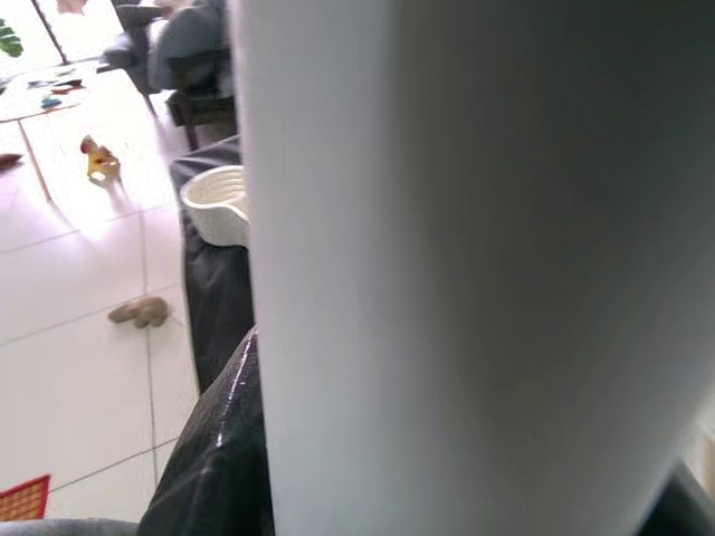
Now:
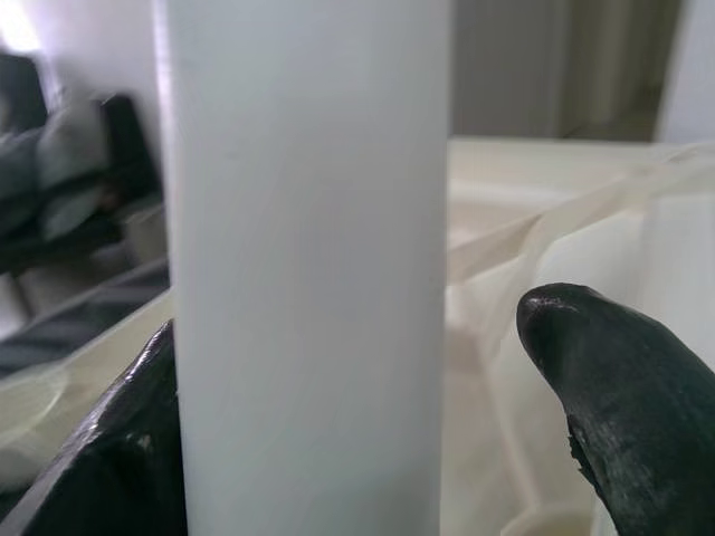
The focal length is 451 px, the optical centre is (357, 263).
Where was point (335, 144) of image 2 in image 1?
out of view
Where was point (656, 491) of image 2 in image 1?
out of view
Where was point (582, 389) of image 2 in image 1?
out of view
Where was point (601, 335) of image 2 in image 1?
out of view
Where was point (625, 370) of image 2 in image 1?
out of view
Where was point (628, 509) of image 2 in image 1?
out of view
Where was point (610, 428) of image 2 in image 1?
out of view
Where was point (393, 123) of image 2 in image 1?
out of view
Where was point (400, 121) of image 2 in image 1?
out of view
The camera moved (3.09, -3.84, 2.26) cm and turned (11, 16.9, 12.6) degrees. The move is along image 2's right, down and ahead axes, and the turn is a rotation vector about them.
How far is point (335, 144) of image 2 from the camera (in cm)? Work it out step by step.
Same point in image 1: out of view, so can't triangulate
Depth by eye ≈ 5.9 cm
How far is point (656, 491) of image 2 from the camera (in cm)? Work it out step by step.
Same point in image 1: out of view, so can't triangulate
Depth by eye ≈ 5.9 cm
